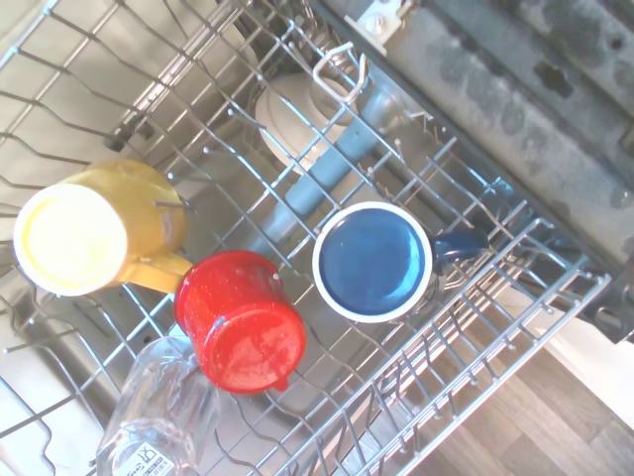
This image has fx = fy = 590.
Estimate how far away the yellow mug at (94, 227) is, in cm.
45.5
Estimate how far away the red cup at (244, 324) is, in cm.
42.3
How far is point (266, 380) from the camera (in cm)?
43.5
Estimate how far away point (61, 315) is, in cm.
64.2
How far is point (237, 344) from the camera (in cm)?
42.2
